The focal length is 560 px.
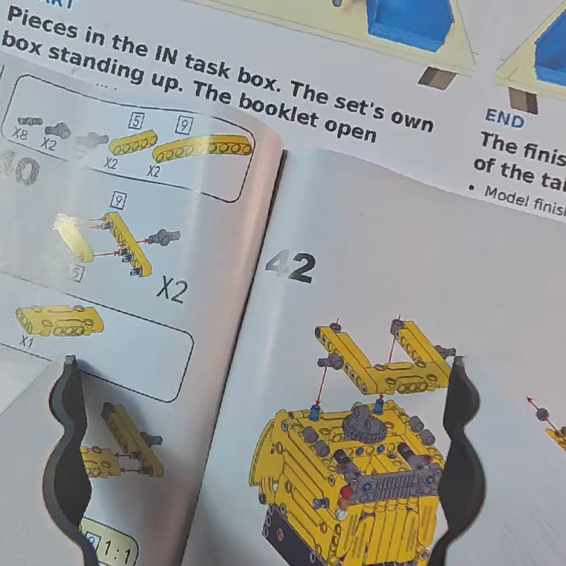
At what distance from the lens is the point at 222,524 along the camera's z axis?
0.13 metres

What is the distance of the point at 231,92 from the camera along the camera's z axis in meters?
0.17

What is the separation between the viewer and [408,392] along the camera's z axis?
146 mm

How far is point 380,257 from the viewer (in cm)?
15.4

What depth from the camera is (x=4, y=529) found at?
0.245 ft

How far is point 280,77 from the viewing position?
0.17 metres

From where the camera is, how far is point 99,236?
0.15m

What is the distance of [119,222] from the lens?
0.15 metres

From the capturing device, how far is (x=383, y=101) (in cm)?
16.8
